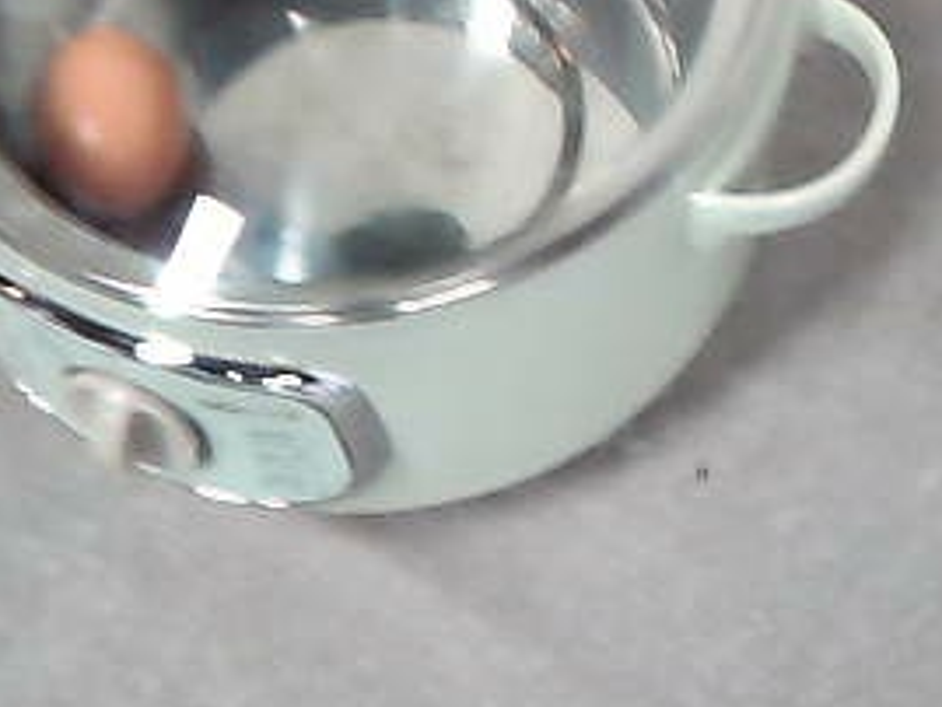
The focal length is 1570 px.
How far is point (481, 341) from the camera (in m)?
0.382
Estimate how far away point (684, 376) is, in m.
0.501
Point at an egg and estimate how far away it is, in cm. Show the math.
Location: (110, 124)
Opposite edges: (113, 29), (113, 215)
Apparent size = 215 - 29 = 186 px
Actual size ≈ 5.4 cm
Depth = focal length · actual size / apparent size = 1570 · 5.4 / 186 = 45.6 cm
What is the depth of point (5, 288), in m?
0.394
